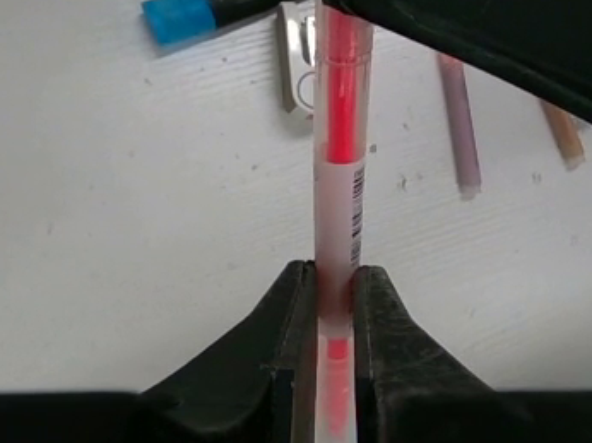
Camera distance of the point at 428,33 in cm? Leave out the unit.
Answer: 10.3
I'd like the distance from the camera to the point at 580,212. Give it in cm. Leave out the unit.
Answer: 41.3
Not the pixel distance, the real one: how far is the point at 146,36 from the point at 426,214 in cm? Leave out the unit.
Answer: 18.8
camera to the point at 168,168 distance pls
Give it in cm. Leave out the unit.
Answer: 37.1
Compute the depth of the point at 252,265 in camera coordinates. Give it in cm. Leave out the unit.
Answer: 37.6
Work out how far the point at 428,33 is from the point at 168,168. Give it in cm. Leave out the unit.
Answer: 28.2
